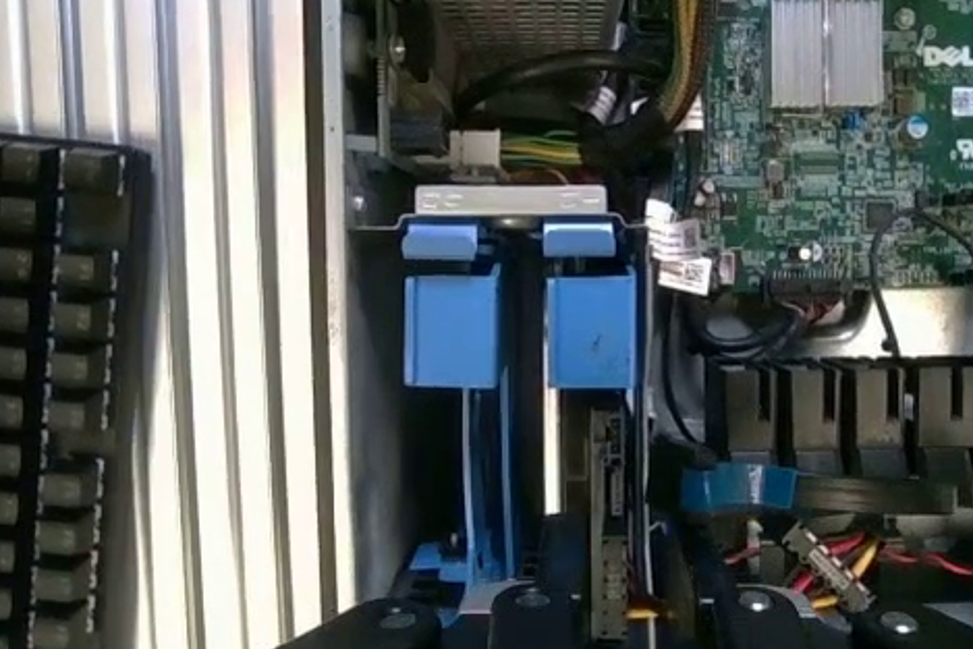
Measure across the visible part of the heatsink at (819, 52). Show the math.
Actual span: about 4.4 cm
Opposite edges: (771, 53), (883, 51)
Span in the image = sqrt((883 - 771)^2 + (53 - 51)^2) = 112 px
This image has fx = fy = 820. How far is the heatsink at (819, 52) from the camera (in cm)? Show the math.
Depth = focal length * actual span / span in the image = 820 * 4.4 / 112 = 32.2 cm
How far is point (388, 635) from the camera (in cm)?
9.6
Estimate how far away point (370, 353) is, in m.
0.19
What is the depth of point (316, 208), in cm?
17.8
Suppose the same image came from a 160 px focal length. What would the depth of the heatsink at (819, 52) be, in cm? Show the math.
Depth = focal length * actual span / span in the image = 160 * 4.4 / 112 = 6.3 cm
